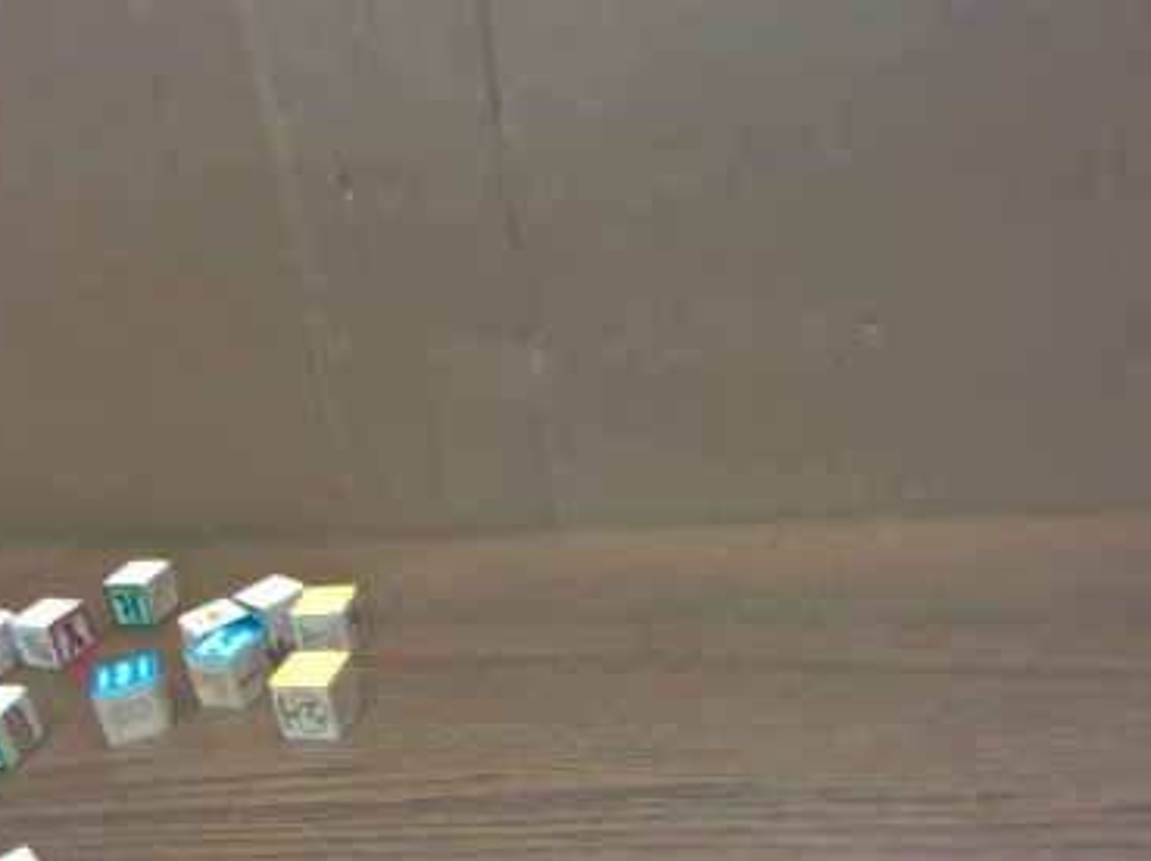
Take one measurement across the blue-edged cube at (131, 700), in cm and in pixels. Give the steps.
Actual span ≈ 4.0 cm
Endpoints: (119, 658), (142, 736)
Apparent span = √((142 - 119)² + (736 - 658)²) = 81 px
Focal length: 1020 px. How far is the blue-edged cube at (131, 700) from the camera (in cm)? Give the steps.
Distance from the camera = focal length × actual span / apparent span = 1020 × 4.0 / 81 = 50.4 cm
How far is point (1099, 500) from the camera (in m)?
0.57
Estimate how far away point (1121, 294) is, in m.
0.52
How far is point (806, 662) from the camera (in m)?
0.47
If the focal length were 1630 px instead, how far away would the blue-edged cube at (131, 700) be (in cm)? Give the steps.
Distance from the camera = focal length × actual span / apparent span = 1630 × 4.0 / 81 = 80.5 cm
